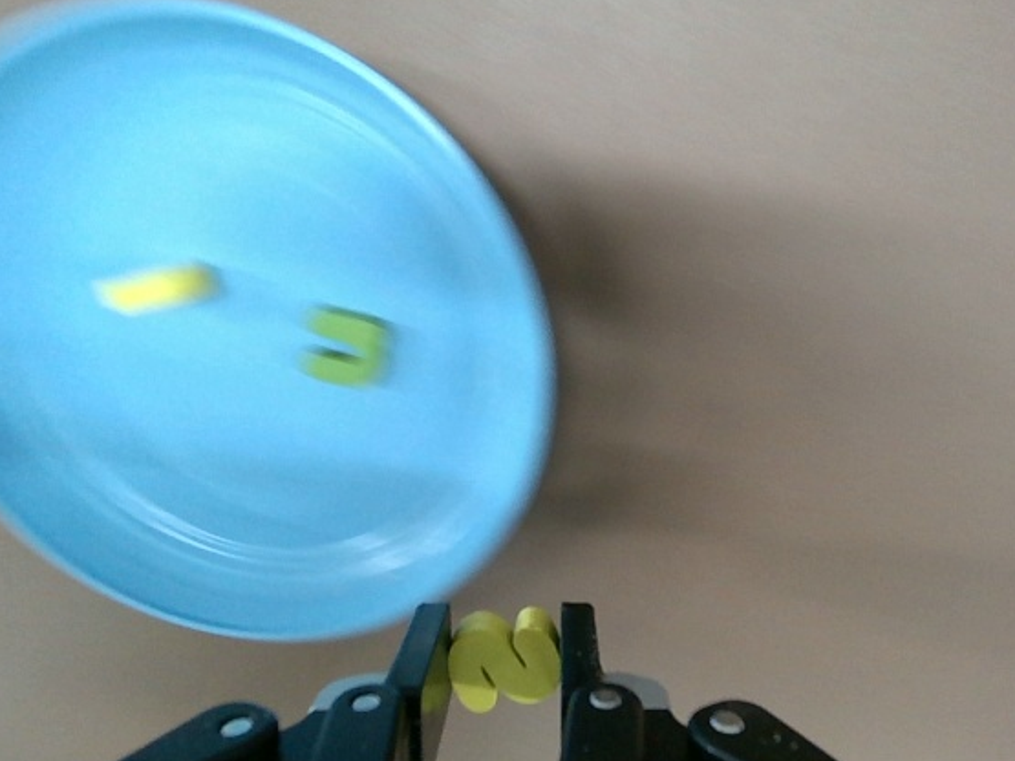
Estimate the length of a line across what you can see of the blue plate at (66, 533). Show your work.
Actual size ≈ 19.5 cm
Edges: (255, 13), (255, 637)
Size in the image = 637 - 13 = 624 px
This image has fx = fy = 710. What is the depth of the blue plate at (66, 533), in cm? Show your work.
Distance = focal length · actual size / size in the image = 710 · 19.5 / 624 = 22.2 cm
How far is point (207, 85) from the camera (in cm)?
19.5
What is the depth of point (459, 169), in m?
0.185
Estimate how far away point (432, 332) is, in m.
0.218
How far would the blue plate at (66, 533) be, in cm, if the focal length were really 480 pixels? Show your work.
Distance = focal length · actual size / size in the image = 480 · 19.5 / 624 = 15.0 cm
